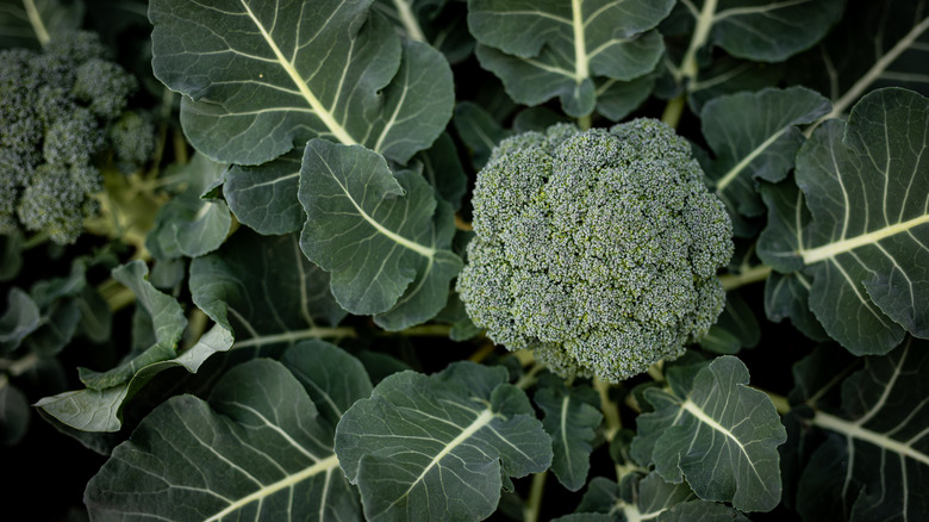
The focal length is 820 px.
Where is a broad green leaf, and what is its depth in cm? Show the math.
Pixel: (861, 222)
Opposite edges: (854, 353), (873, 93)
Span in the image = √((873 − 854)² + (353 − 93)²) = 261 px
Actual span ≈ 15.0 cm
Distance = focal length × actual span / span in the image = 820 × 15.0 / 261 = 47.1 cm
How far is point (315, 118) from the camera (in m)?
0.48
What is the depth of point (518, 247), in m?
0.46
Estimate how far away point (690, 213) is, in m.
0.46
